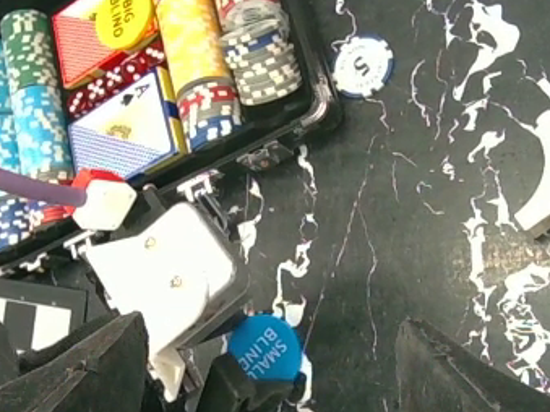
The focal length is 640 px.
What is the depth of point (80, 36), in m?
0.48
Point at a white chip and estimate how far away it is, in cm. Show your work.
Position in the image: (362, 72)
Edges: (363, 36), (363, 96)
Span in the image = 96 - 36 = 60 px
Physical span ≈ 3.8 cm
Depth = focal length * physical span / span in the image = 640 * 3.8 / 60 = 40.5 cm
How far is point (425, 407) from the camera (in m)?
0.12
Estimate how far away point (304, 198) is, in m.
0.40
